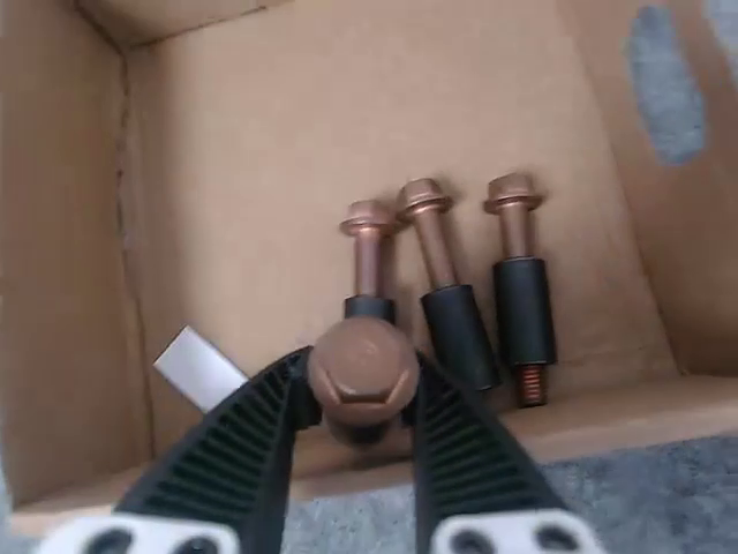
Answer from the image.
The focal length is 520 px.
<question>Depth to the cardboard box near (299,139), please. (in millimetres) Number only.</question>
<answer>202</answer>
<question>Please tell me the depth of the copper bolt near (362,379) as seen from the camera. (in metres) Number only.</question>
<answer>0.105</answer>
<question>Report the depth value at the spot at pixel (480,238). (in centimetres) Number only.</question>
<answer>18.4</answer>
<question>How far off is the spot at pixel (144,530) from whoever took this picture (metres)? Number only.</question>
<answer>0.074</answer>
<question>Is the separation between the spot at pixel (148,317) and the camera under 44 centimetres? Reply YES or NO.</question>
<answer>YES.</answer>
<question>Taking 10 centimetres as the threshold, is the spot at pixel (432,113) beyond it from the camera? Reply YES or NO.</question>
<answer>YES.</answer>
